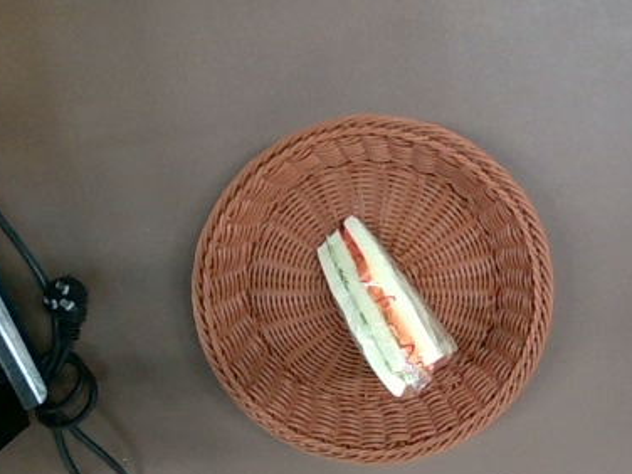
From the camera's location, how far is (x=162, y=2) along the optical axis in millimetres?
562

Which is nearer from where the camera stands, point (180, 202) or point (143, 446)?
point (180, 202)

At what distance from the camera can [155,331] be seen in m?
0.613

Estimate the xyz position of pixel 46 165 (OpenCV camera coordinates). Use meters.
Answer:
(-0.233, -0.061, 0.597)

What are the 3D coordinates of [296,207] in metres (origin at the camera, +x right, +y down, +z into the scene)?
(-0.015, -0.024, 0.563)

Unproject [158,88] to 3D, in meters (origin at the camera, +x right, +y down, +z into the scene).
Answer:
(-0.131, -0.125, 0.574)

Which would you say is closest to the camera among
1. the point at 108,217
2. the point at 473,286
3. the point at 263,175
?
the point at 263,175

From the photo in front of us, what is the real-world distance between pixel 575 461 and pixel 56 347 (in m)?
0.493

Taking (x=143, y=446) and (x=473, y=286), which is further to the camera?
(x=143, y=446)

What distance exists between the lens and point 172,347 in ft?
2.016

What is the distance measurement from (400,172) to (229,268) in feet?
0.543

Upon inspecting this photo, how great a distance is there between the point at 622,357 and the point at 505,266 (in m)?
0.150

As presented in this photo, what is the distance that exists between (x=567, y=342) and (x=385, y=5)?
13.19 inches

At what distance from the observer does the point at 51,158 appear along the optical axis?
595 millimetres

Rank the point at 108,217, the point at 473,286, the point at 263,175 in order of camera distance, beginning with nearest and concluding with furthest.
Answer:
the point at 263,175 < the point at 473,286 < the point at 108,217

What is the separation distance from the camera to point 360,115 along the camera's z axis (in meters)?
0.504

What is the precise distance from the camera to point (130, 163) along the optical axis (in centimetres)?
58.8

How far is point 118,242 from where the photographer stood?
602 millimetres

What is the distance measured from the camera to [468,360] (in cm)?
57.3

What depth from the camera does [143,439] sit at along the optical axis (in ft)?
2.084

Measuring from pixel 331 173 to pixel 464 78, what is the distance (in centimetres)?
13.7

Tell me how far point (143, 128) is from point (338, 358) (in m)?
0.262

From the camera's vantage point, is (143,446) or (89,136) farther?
(143,446)
